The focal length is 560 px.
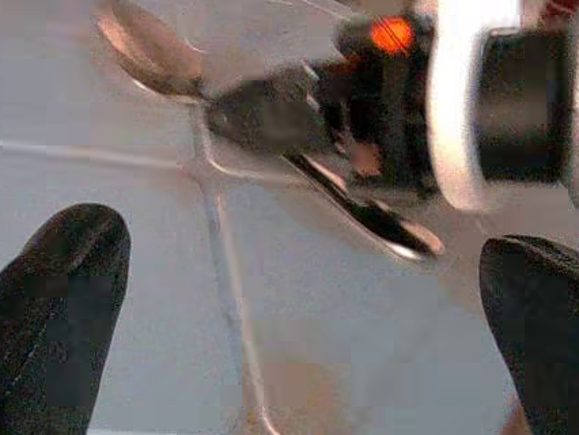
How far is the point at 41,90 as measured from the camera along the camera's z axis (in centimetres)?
23.1

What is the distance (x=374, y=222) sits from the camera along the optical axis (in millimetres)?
203

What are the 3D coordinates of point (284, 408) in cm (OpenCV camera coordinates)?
(-0.1, 4.9, 14.1)

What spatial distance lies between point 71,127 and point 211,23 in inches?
5.83

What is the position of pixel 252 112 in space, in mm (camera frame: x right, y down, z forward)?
(-15, -40, 208)

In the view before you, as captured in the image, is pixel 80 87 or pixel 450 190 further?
pixel 80 87

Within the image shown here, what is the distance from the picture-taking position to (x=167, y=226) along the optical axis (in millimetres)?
183

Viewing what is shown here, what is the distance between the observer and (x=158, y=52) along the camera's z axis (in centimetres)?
25.4

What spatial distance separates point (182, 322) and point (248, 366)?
0.022 meters

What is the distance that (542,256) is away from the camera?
3.49 inches

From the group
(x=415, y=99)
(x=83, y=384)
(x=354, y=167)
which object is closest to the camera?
(x=83, y=384)

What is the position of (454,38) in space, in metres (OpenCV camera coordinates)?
(0.045, -0.049, 0.151)

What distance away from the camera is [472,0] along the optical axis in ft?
0.499

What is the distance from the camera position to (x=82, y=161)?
0.200m

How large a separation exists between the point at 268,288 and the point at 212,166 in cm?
6.4

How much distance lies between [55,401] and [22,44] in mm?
243

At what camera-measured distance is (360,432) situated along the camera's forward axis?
0.140 meters

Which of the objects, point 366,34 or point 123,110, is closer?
point 366,34

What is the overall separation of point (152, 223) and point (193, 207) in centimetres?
1.7

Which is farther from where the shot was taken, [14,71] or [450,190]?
[14,71]

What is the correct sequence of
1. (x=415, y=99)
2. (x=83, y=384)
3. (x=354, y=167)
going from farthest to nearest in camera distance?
1. (x=354, y=167)
2. (x=415, y=99)
3. (x=83, y=384)

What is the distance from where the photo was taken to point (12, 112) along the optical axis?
0.703ft

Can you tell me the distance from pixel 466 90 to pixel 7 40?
22.5 cm
